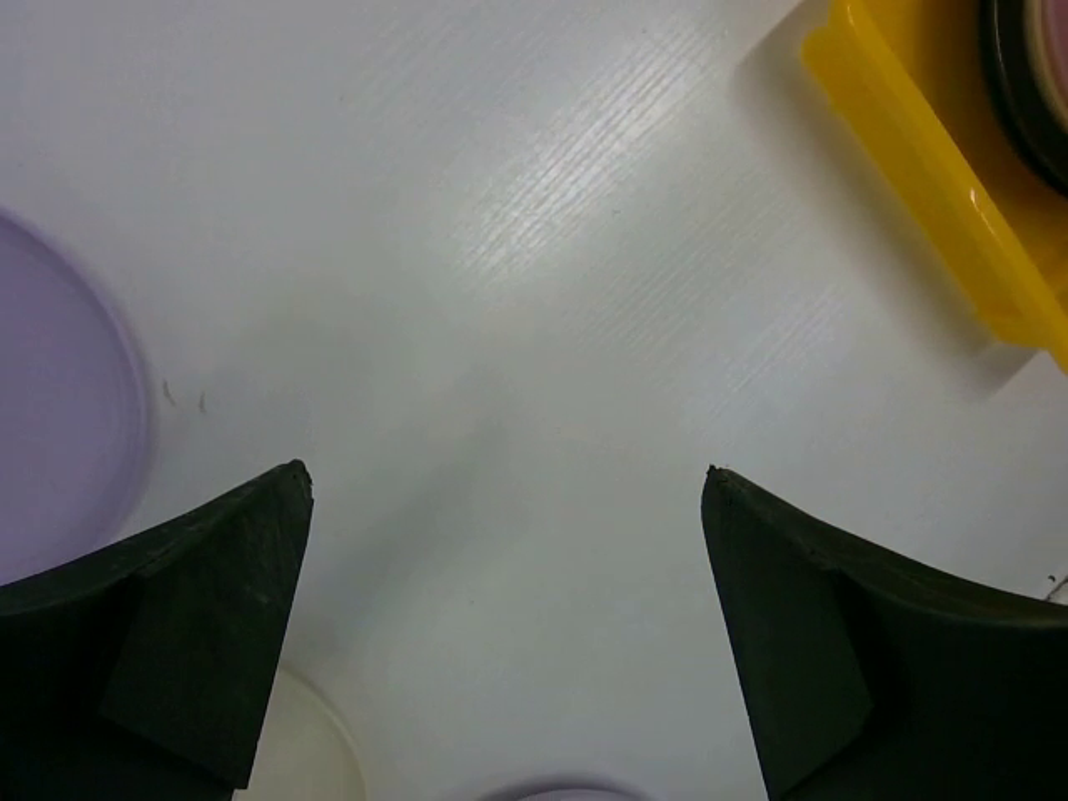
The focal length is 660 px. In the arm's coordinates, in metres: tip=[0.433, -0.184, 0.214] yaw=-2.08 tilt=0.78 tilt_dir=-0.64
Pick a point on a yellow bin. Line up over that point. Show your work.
Yellow bin: pixel (895, 62)
Going straight down, the gripper lands at: (477, 399)
Error right in the image ~ 0.189 m
Error up in the image ~ 0.154 m
Image right, in the arm's axes = (cos(yaw), sin(yaw)) = (cos(-2.08), sin(-2.08)) = (-0.487, -0.873)
Image up, in the arm's axes = (-sin(yaw), cos(yaw)) = (0.873, -0.487)
Move = error right * image right + error up * image up = 0.189 * (-0.487, -0.873) + 0.154 * (0.873, -0.487) = (0.042, -0.240) m
Goal = tip + move = (0.433, -0.184) + (0.042, -0.240) = (0.475, -0.424) m
Distance to move = sqrt(0.042**2 + (-0.240)**2) = 0.244 m
Lined up before the move (within 0.02 m)? 0.244 >= 0.02, so no
